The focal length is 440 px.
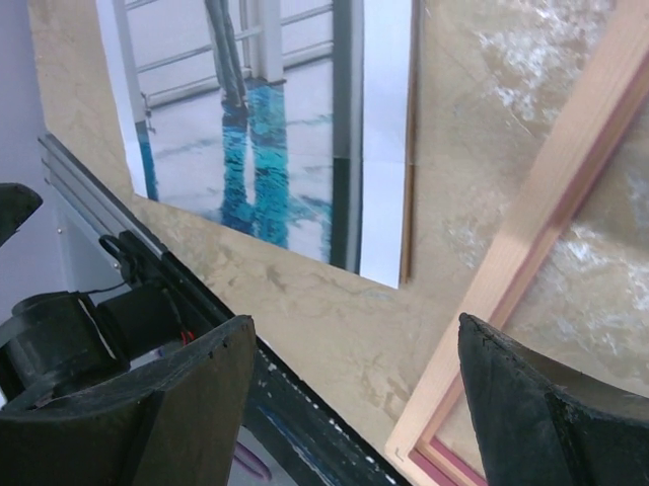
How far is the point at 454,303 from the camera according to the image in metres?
0.23

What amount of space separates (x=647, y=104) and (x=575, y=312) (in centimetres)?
8.9

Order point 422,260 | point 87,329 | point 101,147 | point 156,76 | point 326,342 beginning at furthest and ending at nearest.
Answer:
point 101,147
point 87,329
point 156,76
point 326,342
point 422,260

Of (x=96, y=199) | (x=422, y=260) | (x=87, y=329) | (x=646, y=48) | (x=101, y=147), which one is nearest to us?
(x=646, y=48)

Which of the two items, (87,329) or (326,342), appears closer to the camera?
(326,342)

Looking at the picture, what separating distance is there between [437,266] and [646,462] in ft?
0.59

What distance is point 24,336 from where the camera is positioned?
13.94 inches

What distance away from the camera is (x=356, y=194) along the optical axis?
0.24m

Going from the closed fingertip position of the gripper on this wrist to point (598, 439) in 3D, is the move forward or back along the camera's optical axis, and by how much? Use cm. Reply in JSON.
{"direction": "back", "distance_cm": 8.9}

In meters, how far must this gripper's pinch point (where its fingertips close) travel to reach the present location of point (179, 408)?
0.07

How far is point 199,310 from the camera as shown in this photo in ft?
1.37

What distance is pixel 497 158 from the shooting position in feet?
0.62

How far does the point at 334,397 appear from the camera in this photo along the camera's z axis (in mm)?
326

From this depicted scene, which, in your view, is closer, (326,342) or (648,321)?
(648,321)

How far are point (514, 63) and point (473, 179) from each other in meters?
0.05

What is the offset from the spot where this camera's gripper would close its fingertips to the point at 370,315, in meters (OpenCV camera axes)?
(0.019, 0.017, 0.125)

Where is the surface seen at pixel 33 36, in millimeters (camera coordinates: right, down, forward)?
(-303, -216, 484)

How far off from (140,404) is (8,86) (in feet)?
1.91

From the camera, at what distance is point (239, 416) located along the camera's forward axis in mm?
131

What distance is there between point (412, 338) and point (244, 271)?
6.07 inches

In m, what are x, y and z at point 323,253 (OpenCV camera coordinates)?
(0.000, 0.007, 0.275)

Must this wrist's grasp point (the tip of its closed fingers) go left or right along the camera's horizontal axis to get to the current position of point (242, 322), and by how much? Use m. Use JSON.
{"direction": "left", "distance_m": 0.035}

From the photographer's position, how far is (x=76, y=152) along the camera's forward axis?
1.679ft

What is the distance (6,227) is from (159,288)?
23.6 centimetres

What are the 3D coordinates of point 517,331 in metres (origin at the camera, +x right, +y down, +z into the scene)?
(0.094, 0.043, 0.207)

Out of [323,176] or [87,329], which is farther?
[87,329]

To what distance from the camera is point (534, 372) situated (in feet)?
0.29
